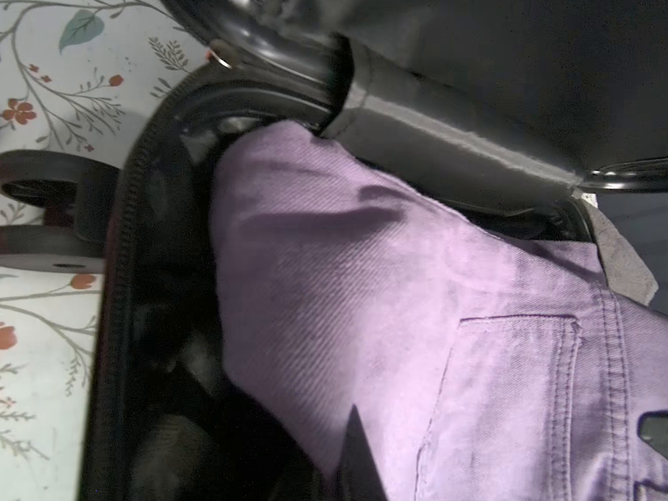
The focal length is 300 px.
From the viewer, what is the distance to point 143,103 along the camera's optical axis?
7.53 inches

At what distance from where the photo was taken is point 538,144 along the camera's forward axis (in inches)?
7.62

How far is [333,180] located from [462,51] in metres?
0.069

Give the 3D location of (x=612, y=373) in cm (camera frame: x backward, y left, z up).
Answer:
(-18.1, -16.7, -6.9)

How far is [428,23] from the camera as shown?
104 mm

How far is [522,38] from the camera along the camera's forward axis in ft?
0.357

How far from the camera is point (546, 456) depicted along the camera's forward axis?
0.553ft

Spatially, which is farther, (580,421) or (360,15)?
(580,421)

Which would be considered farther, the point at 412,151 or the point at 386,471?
the point at 412,151

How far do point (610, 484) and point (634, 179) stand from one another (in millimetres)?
205

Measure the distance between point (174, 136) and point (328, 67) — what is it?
6.0 cm

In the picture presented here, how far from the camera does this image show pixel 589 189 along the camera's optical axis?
0.257 m

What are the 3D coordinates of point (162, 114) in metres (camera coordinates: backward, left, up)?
(-0.085, 0.050, 0.037)

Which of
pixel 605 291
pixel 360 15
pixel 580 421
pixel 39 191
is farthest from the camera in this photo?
pixel 605 291

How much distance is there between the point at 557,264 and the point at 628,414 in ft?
0.286

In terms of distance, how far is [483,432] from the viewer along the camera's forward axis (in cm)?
16.1

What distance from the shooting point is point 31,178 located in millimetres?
118

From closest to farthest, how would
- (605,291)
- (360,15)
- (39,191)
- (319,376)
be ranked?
1. (319,376)
2. (360,15)
3. (39,191)
4. (605,291)

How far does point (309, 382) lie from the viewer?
7.8 cm

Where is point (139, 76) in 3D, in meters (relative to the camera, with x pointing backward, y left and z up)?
(-0.193, 0.129, 0.107)

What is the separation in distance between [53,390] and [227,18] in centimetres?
18.6

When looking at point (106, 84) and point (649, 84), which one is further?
point (106, 84)

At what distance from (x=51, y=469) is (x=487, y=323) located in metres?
0.238
